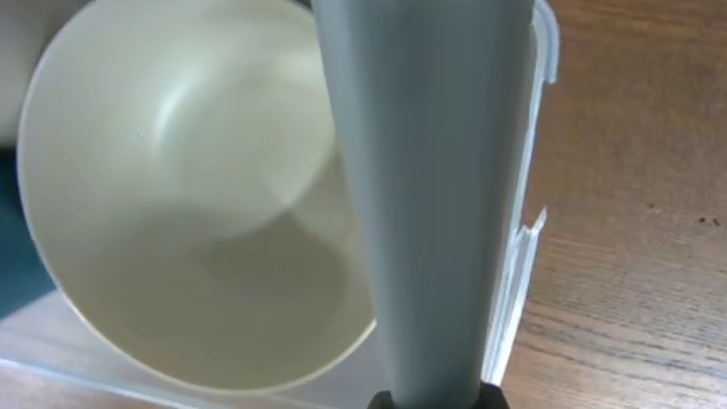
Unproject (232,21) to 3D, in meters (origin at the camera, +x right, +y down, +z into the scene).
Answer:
(-0.052, -0.074, 0.229)

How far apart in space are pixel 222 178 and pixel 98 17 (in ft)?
0.309

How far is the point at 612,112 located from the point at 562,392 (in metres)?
0.157

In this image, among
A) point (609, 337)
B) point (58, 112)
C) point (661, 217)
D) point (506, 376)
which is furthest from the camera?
point (506, 376)

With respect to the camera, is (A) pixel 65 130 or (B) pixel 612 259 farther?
(B) pixel 612 259

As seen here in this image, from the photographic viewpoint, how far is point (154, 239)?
0.281 m

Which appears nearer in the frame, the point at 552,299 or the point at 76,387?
the point at 552,299

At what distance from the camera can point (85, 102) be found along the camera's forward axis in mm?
242

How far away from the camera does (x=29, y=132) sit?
233mm

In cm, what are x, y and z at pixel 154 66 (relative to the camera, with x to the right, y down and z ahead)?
(-9.1, -6.1, 25.3)

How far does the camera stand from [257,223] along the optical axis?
28.9cm

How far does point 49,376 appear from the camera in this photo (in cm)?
40.1

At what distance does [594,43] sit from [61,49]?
228mm

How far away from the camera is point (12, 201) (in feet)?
0.812

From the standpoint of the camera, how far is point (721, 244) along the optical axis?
0.844ft

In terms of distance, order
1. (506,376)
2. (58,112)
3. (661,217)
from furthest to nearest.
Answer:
(506,376), (661,217), (58,112)

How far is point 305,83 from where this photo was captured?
0.264 m

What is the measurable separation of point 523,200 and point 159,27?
186 mm

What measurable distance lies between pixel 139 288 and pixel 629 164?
0.800ft

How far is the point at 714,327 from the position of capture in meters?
0.267

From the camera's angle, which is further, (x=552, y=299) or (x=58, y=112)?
(x=552, y=299)

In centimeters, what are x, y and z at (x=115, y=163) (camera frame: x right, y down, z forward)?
(-11.4, -1.9, 26.6)

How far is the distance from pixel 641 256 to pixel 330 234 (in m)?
0.160
